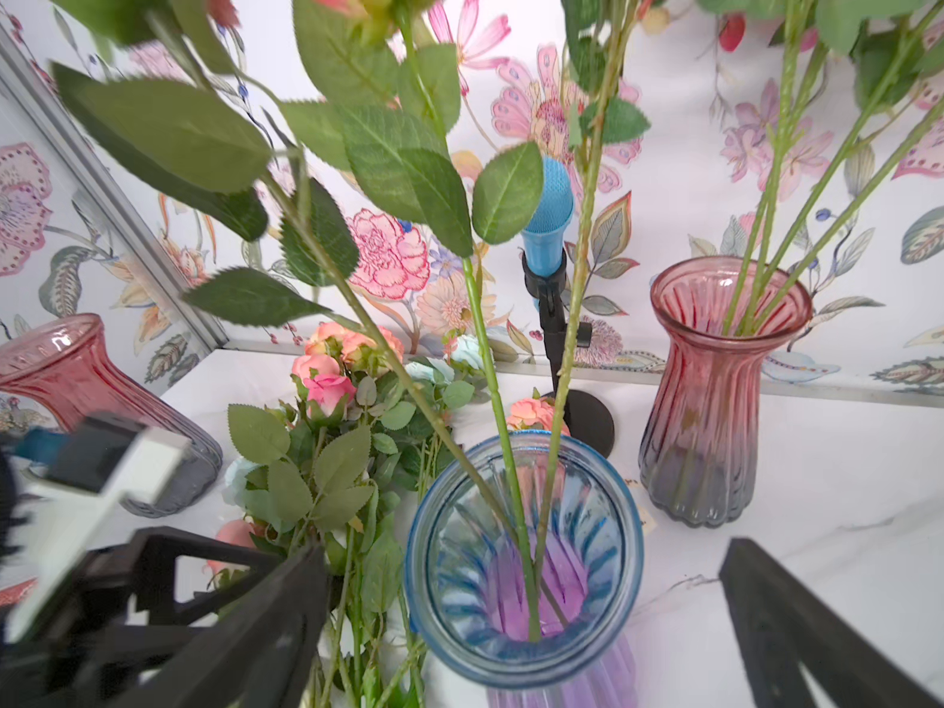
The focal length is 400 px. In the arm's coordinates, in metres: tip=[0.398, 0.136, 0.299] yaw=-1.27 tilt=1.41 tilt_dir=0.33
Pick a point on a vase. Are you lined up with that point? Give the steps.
Vase: pixel (565, 677)
Spot straight below the gripper: (554, 676)
Error right in the picture ~ 0.003 m
Error up in the picture ~ 0.000 m
Picture right, in the arm's axes = (cos(yaw), sin(yaw)) = (cos(-1.27), sin(-1.27)) = (0.296, -0.955)
Picture up, in the arm's axes = (-sin(yaw), cos(yaw)) = (0.955, 0.296)
Move = error right * picture right + error up * picture up = 0.003 * (0.296, -0.955) + 0.000 * (0.955, 0.296) = (0.001, -0.003) m
Goal = tip + move = (0.398, 0.136) + (0.001, -0.003) = (0.399, 0.133) m
Length of the move = sqrt(0.001**2 + (-0.003)**2) = 0.003 m
Lined up (within 0.02 m)? 0.003 < 0.02, so yes
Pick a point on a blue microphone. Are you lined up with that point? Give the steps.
Blue microphone: pixel (545, 228)
Spot straight below the gripper: (554, 676)
Error right in the picture ~ 0.012 m (measured in the arm's xy plane; from this camera angle, the point appears left of the landing spot)
Error up in the picture ~ 0.232 m
Picture right, in the arm's axes = (cos(yaw), sin(yaw)) = (cos(-1.27), sin(-1.27)) = (0.296, -0.955)
Picture up, in the arm's axes = (-sin(yaw), cos(yaw)) = (0.955, 0.296)
Move = error right * picture right + error up * picture up = 0.012 * (0.296, -0.955) + 0.232 * (0.955, 0.296) = (0.225, 0.057) m
Goal = tip + move = (0.398, 0.136) + (0.225, 0.057) = (0.623, 0.193) m
Length of the move = sqrt(0.225**2 + 0.057**2) = 0.232 m
Lined up (within 0.02 m)? 0.232 >= 0.02, so no
